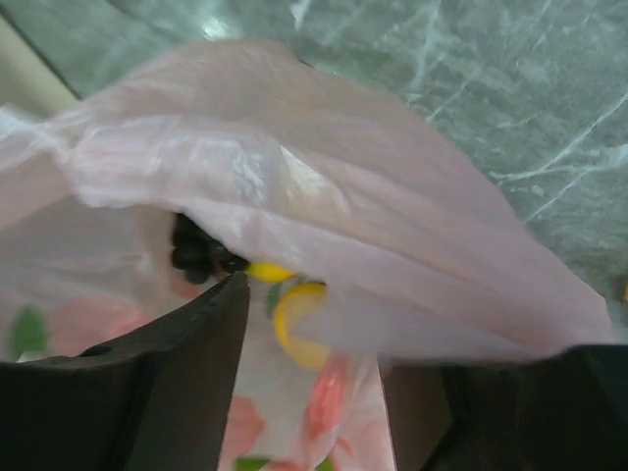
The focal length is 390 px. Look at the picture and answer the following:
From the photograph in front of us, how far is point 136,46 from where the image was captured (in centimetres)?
28.9

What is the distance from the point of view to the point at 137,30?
0.938 ft

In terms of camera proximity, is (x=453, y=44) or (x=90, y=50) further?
(x=90, y=50)

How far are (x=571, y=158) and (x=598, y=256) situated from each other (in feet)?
0.23

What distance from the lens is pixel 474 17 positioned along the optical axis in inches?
9.60

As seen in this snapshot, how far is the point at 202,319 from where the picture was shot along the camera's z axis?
98 mm

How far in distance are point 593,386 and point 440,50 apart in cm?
26.2

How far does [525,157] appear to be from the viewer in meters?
0.26

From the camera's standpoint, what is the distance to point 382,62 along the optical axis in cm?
26.0

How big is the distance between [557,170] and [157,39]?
30.0 centimetres

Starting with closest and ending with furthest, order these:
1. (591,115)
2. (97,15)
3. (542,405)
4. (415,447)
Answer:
1. (542,405)
2. (415,447)
3. (591,115)
4. (97,15)

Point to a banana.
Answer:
[294,316]

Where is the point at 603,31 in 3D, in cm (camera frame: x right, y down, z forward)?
(17.3, -12.3, 23.3)

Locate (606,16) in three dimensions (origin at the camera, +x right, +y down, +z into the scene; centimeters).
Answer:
(17.3, -13.1, 23.1)

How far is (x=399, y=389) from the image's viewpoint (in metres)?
0.10

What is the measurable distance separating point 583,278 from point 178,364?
283 millimetres

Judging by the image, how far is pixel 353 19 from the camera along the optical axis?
10.14 inches

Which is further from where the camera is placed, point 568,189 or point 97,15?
point 97,15
